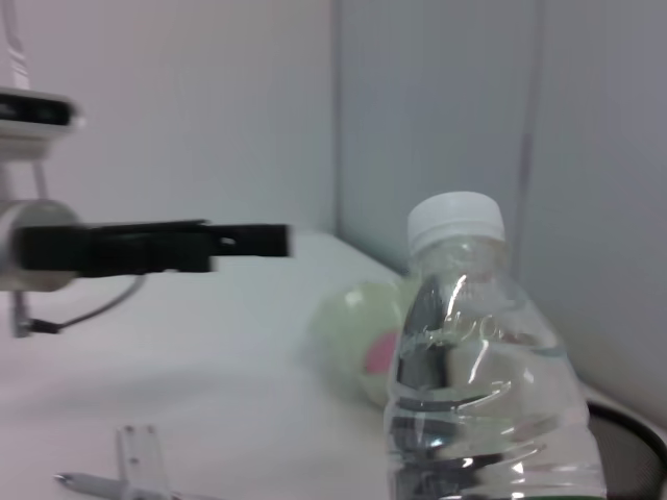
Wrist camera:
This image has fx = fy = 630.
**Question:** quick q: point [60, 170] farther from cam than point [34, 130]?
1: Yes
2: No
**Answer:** 1: Yes

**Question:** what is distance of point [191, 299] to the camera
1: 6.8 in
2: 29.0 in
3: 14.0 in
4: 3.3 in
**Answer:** 2: 29.0 in

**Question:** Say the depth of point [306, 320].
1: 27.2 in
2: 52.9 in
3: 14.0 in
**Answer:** 1: 27.2 in

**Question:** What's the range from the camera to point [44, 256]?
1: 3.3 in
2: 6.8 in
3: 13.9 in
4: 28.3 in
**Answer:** 3: 13.9 in

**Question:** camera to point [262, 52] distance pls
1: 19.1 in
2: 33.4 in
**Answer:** 2: 33.4 in

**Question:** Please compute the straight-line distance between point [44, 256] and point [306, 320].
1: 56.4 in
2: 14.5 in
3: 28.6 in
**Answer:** 2: 14.5 in

